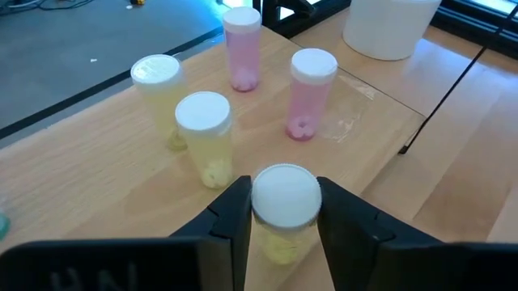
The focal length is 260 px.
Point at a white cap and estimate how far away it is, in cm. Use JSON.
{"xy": [313, 63], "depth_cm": 15.0}
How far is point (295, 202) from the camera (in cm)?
9.2
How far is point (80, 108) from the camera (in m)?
1.532
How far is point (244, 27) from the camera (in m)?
0.177
